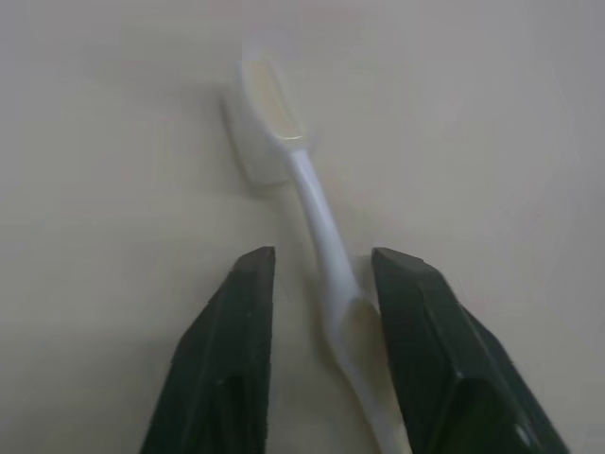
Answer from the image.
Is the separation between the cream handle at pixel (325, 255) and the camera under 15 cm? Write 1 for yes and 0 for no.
1
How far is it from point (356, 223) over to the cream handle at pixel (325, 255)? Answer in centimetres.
They're about 1.3 cm apart.
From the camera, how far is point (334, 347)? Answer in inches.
Point (334, 347) sits about 3.6 in away.
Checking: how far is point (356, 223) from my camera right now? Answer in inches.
Somewhere near 4.0 in.
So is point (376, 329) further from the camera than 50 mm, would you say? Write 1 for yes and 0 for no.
1
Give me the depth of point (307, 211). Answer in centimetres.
I'd estimate 10.1 cm.
